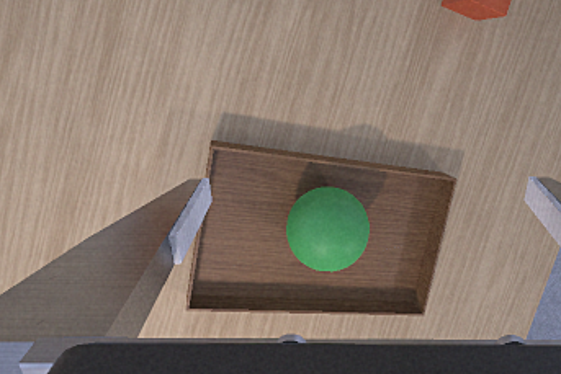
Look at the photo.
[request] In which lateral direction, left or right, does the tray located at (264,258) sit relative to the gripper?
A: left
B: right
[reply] A: left
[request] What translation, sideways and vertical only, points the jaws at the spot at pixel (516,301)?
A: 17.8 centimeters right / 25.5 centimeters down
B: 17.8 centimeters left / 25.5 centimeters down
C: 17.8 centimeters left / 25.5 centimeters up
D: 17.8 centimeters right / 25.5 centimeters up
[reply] A: 17.8 centimeters right / 25.5 centimeters down
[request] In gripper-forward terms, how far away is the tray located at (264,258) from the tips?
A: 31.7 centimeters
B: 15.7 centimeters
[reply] B: 15.7 centimeters
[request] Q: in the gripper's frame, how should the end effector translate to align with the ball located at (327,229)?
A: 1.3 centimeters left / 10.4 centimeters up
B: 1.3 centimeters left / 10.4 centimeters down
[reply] B: 1.3 centimeters left / 10.4 centimeters down
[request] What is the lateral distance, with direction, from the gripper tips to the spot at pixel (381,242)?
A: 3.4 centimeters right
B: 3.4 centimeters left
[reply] A: 3.4 centimeters right
